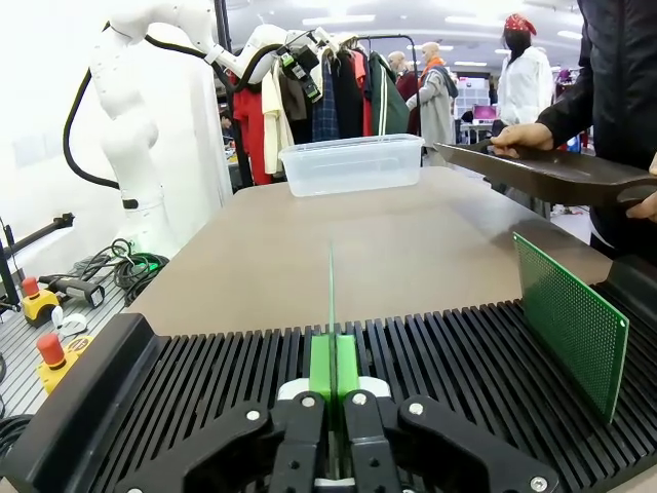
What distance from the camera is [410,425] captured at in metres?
0.10

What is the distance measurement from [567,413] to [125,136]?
0.93 m

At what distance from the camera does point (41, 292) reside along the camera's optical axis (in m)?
0.66

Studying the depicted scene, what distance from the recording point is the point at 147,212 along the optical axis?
85.7 centimetres

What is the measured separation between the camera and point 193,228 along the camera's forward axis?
198.9 centimetres

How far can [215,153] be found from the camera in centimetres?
210.6

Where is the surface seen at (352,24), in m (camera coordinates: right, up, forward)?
(0.356, 3.533, 4.914)

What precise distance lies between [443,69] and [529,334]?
3.35m

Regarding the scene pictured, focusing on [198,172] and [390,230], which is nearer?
[390,230]

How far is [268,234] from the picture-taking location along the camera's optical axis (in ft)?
1.86

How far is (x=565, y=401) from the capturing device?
0.558 ft

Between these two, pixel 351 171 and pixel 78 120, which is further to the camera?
pixel 78 120

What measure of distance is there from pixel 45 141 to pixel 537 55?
314.1 centimetres

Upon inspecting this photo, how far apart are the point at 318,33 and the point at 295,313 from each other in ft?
2.52

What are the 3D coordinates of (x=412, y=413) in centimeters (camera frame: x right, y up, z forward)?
(2.4, -4.6, 9.9)

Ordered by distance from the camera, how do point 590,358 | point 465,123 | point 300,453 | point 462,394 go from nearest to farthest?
point 300,453 < point 590,358 < point 462,394 < point 465,123

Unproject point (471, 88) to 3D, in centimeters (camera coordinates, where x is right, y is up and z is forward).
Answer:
(308.0, 359.2, 706.8)

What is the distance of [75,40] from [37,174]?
2.837 ft

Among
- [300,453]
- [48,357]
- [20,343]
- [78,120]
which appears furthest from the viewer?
[78,120]

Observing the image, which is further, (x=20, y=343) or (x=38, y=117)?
(x=38, y=117)

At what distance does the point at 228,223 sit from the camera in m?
0.67

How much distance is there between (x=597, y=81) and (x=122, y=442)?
760mm

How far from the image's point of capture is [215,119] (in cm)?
208.8
